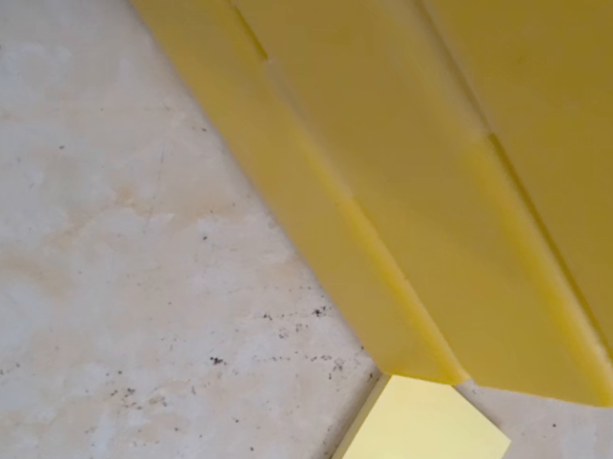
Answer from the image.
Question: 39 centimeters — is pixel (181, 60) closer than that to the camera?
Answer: yes

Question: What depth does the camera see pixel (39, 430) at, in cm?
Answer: 24.5 centimeters

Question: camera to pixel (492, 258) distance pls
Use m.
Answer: 0.173 meters

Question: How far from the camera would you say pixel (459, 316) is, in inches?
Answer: 8.2 inches

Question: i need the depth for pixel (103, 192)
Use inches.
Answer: 10.4 inches

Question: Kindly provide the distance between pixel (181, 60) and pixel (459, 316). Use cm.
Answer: 14.1 centimeters

